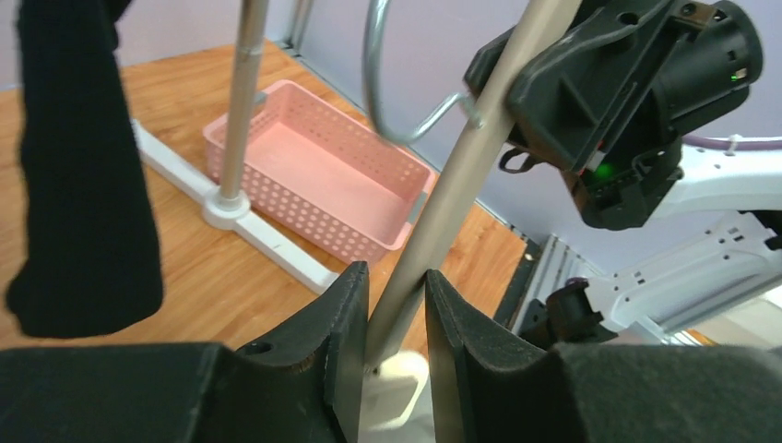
[request] How far is the pink perforated plastic basket at pixel (313,221) beyond where the jaws currently end, along the gripper axis? Give it in centimetres. Round it.
[reply] 26 cm
[request] Give the horizontal offset in the image from the fingertips to the pink perforated plastic basket at pixel (313,221). Give it in centimetres. Round it.
[reply] 12 cm to the left
